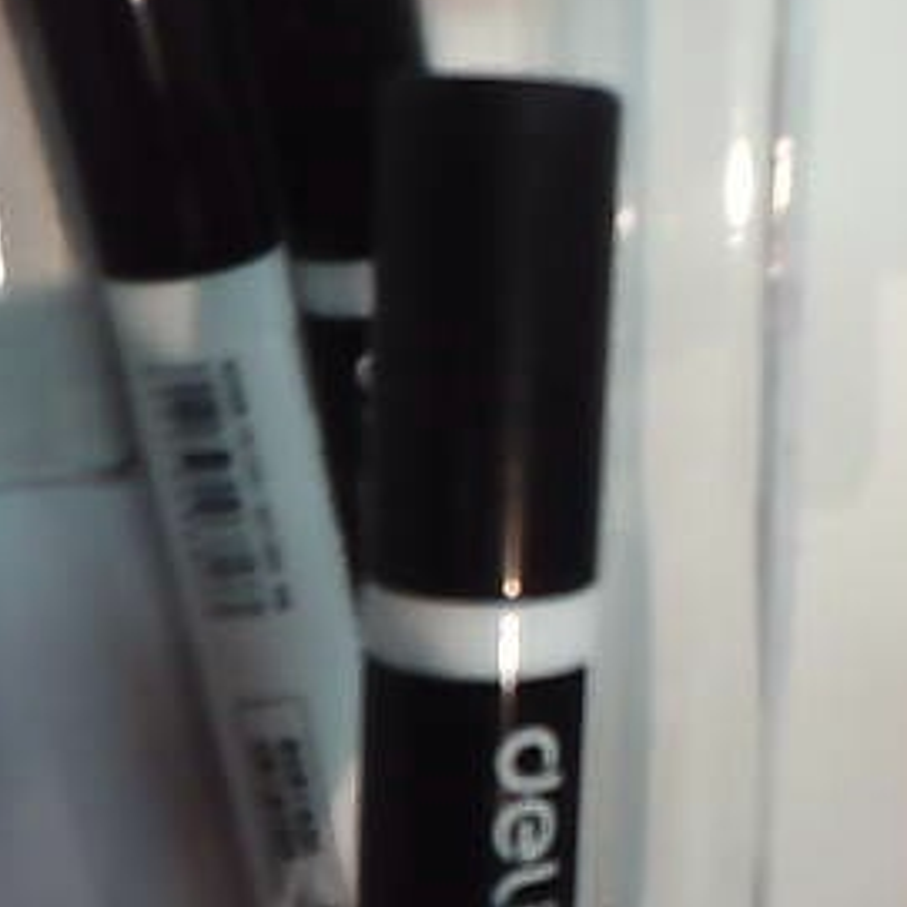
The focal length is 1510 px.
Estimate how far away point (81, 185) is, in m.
0.120
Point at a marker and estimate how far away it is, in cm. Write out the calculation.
Pixel: (490, 165)
Edge pixels: (362, 619), (596, 627)
Size in pixels = sqrt((596 - 362)^2 + (627 - 619)^2) = 234 px
True size ≈ 1.3 cm
Depth = focal length * true size / size in pixels = 1510 * 1.3 / 234 = 8.4 cm
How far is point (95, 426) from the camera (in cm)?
13.4
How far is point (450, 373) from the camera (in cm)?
8.2
